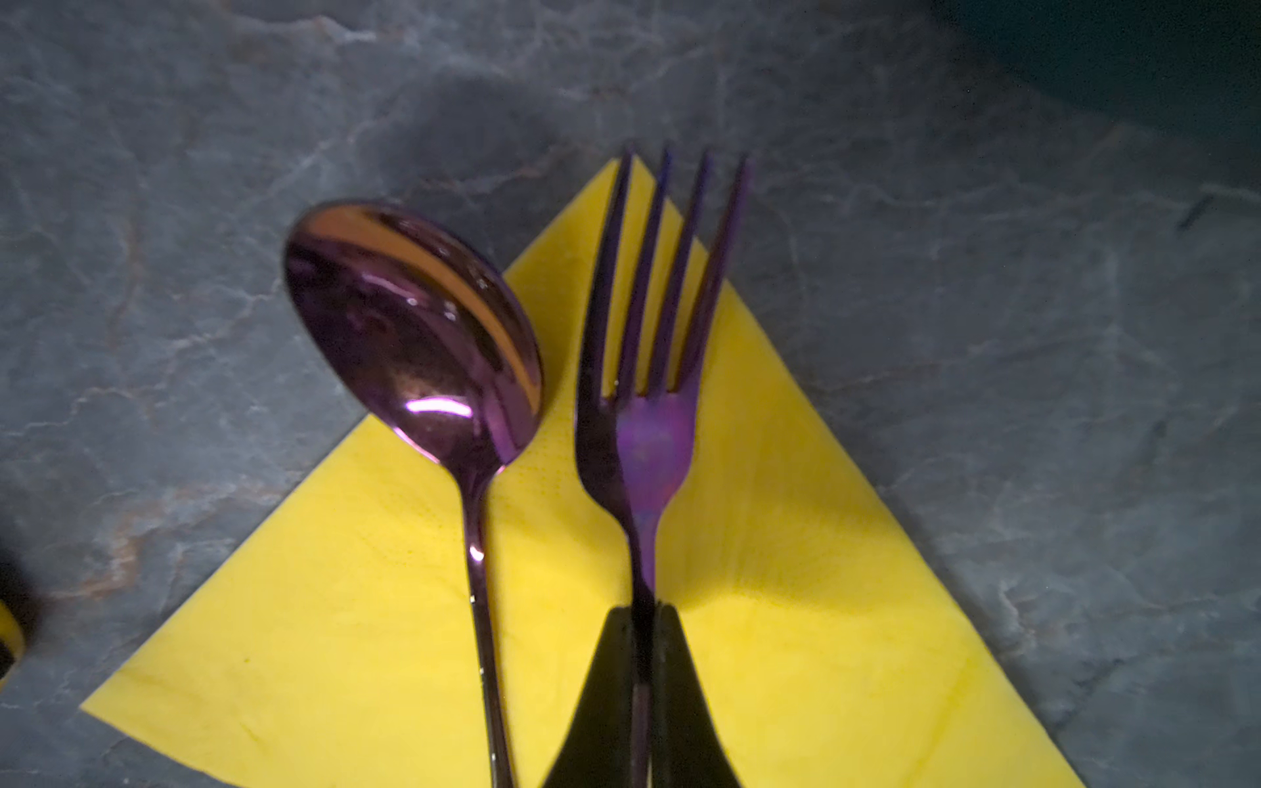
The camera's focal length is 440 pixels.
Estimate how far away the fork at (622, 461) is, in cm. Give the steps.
Real size ≈ 2.1 cm
Endpoints: (576, 454), (687, 472)
Size in the image = sqrt((687 - 576)^2 + (472 - 454)^2) = 112 px
Distance from the camera = focal length * real size / size in the image = 440 * 2.1 / 112 = 8.2 cm
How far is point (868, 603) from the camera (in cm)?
9.9
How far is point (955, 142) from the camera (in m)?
0.069
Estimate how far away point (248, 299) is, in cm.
8.9
